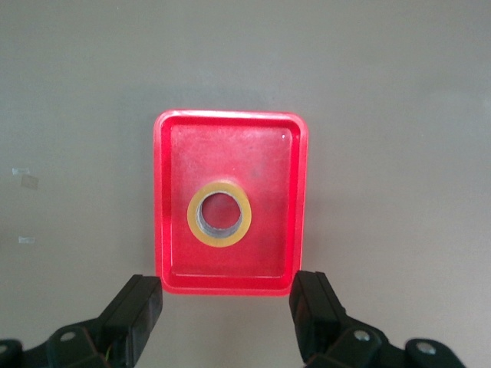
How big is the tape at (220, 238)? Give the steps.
Actual size ≈ 11.4 cm
Edge pixels: (219, 181), (219, 247)
Size in the image = 247 - 181 = 66 px
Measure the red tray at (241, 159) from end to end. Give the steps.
Actual size ≈ 32.8 cm
Edge pixels: (227, 293), (231, 112)
Size in the image = √((231 - 227)² + (293 - 112)²) = 181 px
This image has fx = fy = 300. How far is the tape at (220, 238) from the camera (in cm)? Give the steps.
Distance from the camera = focal length · actual size / size in the image = 300 · 11.4 / 66 = 51.8 cm
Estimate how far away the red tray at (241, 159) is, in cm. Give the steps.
Distance from the camera = focal length · actual size / size in the image = 300 · 32.8 / 181 = 54.4 cm
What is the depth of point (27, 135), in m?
0.535
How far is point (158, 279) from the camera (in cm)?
17.1
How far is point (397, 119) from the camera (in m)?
0.534
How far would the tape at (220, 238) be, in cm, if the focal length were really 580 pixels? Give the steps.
Distance from the camera = focal length · actual size / size in the image = 580 · 11.4 / 66 = 100.2 cm
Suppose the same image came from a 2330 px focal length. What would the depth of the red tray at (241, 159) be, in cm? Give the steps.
Distance from the camera = focal length · actual size / size in the image = 2330 · 32.8 / 181 = 422.2 cm
